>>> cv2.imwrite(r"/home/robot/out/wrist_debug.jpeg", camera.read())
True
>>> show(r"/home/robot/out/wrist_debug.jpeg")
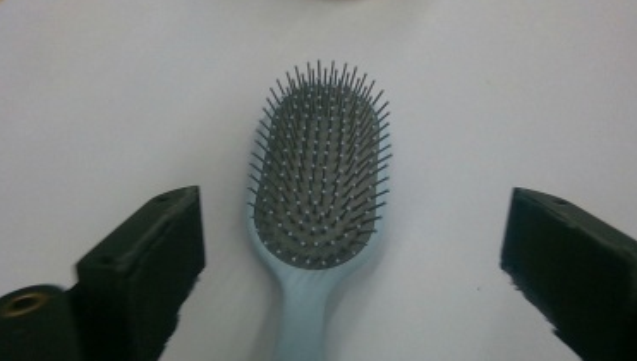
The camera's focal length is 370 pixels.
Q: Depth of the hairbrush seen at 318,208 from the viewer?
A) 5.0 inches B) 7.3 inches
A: B
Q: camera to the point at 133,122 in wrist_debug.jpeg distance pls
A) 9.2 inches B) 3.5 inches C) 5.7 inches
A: A
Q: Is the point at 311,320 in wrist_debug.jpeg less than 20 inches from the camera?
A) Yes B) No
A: A
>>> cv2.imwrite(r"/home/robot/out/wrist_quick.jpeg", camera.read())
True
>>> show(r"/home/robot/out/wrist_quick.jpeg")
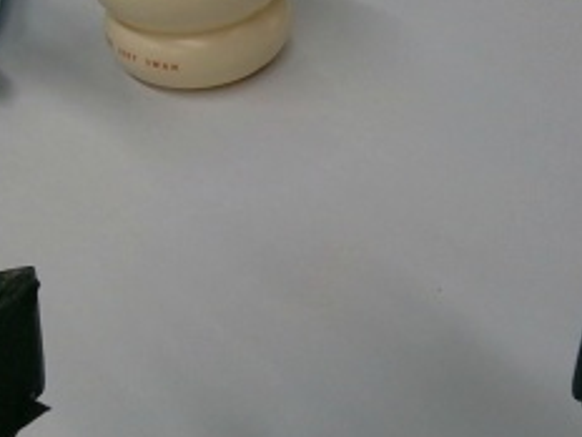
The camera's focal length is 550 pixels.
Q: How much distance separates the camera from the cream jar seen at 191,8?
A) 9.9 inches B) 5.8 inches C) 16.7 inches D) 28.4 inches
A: A
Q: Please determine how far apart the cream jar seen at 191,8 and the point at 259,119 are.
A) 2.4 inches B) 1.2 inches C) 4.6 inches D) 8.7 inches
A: A
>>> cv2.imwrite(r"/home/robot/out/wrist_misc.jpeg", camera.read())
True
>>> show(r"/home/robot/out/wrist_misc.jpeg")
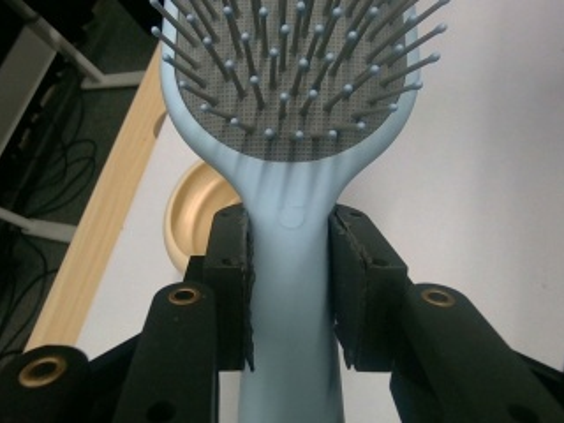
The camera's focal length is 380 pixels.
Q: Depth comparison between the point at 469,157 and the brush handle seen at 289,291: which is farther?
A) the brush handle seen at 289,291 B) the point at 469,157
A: B
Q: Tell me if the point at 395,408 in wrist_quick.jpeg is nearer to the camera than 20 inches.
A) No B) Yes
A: B
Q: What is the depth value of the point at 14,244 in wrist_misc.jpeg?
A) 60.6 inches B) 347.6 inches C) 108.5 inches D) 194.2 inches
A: A
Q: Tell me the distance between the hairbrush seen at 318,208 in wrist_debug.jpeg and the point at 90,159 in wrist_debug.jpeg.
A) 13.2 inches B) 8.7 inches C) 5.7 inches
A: C
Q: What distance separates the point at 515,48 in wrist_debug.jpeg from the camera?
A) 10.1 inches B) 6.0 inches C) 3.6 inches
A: A
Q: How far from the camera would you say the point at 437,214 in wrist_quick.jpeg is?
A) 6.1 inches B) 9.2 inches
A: B
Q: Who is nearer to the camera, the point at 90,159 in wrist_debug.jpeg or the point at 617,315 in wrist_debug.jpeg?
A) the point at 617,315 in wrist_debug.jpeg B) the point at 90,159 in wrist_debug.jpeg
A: A
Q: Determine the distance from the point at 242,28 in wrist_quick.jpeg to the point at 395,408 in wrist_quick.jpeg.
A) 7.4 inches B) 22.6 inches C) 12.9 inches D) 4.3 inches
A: A
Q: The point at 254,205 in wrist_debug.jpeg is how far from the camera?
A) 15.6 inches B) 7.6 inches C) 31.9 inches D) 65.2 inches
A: B
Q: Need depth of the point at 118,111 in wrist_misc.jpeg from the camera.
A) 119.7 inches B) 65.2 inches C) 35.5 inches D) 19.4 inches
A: B
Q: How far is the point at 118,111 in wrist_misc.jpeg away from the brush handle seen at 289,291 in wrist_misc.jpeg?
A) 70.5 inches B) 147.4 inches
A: A
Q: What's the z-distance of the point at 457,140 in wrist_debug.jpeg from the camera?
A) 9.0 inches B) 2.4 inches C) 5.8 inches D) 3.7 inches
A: A
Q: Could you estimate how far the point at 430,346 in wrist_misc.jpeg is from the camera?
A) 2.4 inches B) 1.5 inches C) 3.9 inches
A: A
